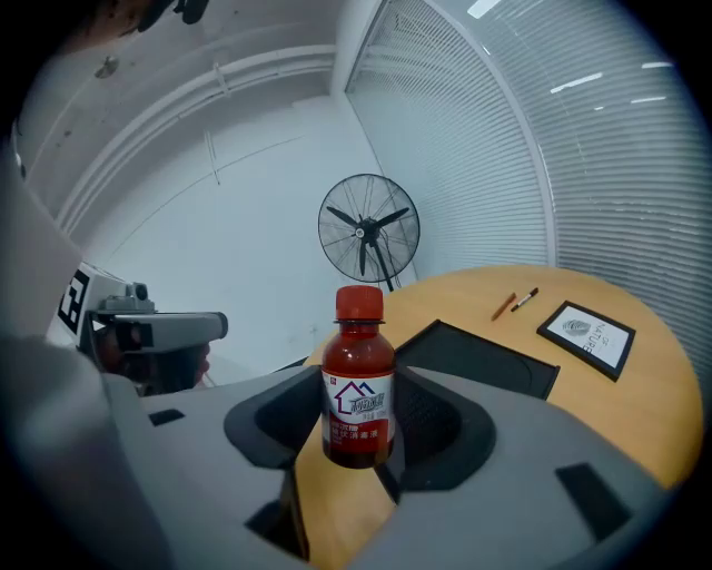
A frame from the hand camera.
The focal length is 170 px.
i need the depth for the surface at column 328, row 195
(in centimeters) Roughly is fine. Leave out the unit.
113
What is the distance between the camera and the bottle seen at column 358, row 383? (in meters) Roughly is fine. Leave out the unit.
0.09
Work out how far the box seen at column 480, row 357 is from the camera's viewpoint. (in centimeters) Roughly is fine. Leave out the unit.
22
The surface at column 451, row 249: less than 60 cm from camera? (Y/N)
N
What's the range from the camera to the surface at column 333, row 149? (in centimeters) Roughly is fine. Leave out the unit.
130
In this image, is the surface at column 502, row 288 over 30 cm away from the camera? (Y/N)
Y
